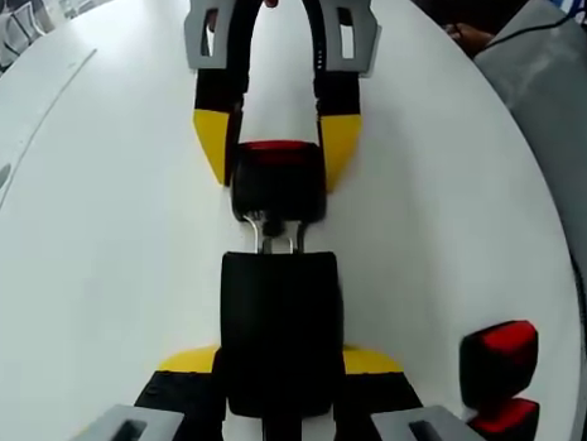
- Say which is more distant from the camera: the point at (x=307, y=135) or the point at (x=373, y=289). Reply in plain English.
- The point at (x=307, y=135) is the farther one.
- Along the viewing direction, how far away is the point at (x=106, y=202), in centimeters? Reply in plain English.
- Roughly 15.3 centimetres.
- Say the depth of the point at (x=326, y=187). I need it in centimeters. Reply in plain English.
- It's 15.1 centimetres away.
